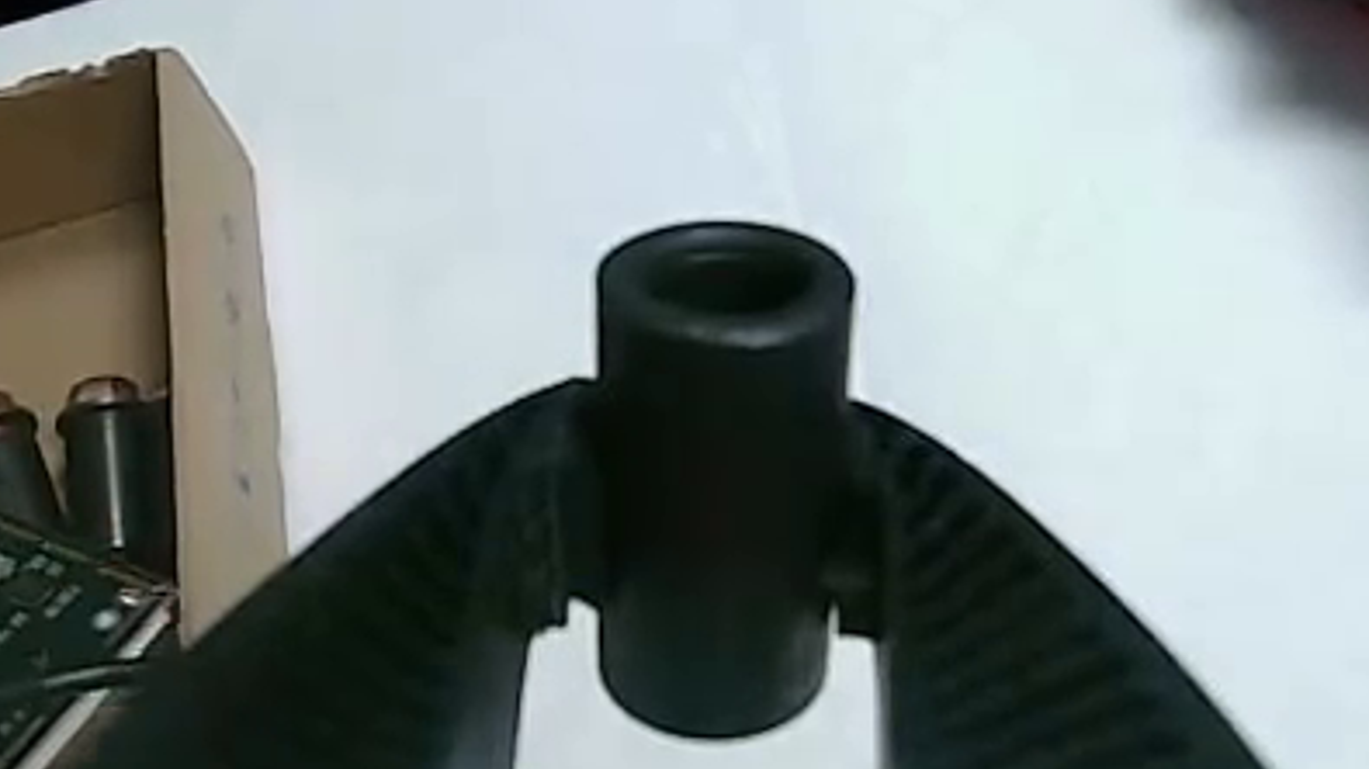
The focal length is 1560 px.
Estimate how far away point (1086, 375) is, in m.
0.350
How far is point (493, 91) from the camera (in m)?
0.415
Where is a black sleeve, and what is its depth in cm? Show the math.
Location: (726, 420)
Opposite edges: (600, 478), (853, 484)
Size in the image = sqrt((853 - 600)**2 + (484 - 478)**2) = 253 px
Physical size ~ 2.1 cm
Depth = focal length * physical size / size in the image = 1560 * 2.1 / 253 = 12.9 cm
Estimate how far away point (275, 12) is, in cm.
44.0
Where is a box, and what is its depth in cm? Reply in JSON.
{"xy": [220, 247], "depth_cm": 35.8}
